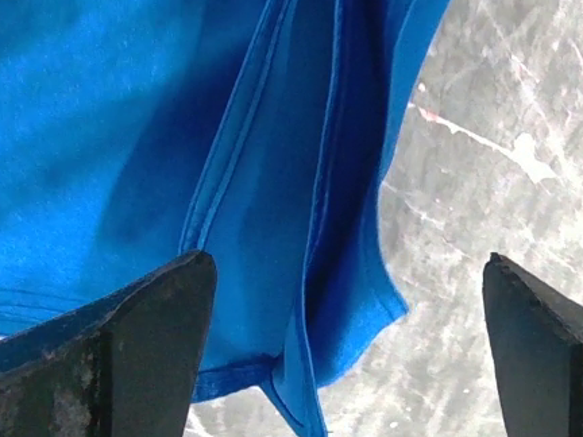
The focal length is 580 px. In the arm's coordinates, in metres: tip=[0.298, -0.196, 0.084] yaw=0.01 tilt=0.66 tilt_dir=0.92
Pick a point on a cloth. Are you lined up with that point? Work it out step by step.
Cloth: pixel (115, 42)
Spot straight below the gripper: (283, 192)
Error right in the picture ≈ -0.044 m
Error up in the picture ≈ 0.048 m
Picture right, in the arm's axes = (cos(yaw), sin(yaw)) = (cos(0.01), sin(0.01)) = (1.000, 0.010)
Picture up, in the arm's axes = (-sin(yaw), cos(yaw)) = (-0.010, 1.000)
Move = error right · picture right + error up · picture up = -0.044 · (1.000, 0.010) + 0.048 · (-0.010, 1.000) = (-0.044, 0.048) m
New position = tip + move = (0.298, -0.196) + (-0.044, 0.048) = (0.254, -0.148) m
Distance to move = √((-0.044)² + 0.048²) = 0.065 m
Lined up (within 0.02 m)? 0.065 ≥ 0.02, so no
